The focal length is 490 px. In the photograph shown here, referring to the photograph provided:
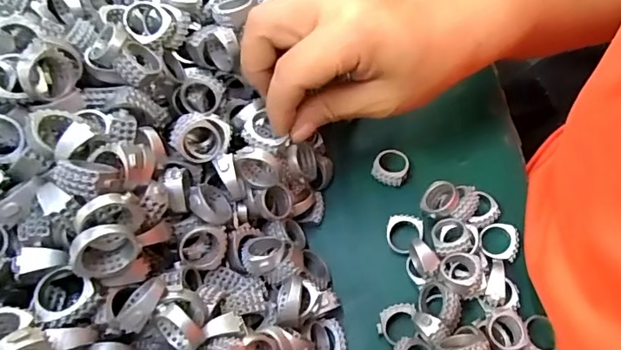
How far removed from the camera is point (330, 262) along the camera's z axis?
0.31 metres

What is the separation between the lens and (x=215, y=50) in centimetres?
29.6

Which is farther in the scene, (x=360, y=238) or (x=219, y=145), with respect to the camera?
(x=360, y=238)

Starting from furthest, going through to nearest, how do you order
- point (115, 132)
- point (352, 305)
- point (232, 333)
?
point (352, 305)
point (115, 132)
point (232, 333)

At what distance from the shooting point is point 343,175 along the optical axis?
327 millimetres

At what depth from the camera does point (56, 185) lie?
8.74 inches

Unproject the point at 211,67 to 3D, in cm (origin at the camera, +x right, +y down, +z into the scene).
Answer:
(-5.6, -6.4, 30.2)

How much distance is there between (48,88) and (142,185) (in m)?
0.07

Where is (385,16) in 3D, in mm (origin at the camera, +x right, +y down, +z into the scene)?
(37, -76, 231)

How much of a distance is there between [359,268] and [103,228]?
149mm

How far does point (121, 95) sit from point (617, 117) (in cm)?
23.2

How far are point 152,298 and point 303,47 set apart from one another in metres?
0.13

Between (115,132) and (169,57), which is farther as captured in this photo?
(169,57)

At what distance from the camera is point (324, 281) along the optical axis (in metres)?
0.29

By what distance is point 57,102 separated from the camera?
25.6 cm

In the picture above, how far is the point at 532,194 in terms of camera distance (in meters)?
0.28

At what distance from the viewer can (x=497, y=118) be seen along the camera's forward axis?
1.055 ft

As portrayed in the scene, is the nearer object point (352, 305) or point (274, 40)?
point (274, 40)

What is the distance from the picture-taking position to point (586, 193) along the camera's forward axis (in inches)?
8.22

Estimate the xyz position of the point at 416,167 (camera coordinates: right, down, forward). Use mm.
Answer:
(72, -5, 320)

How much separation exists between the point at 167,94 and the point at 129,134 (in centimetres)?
4.6

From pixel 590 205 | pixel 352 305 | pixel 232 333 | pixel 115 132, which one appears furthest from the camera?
pixel 352 305

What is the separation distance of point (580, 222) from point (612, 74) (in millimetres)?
69
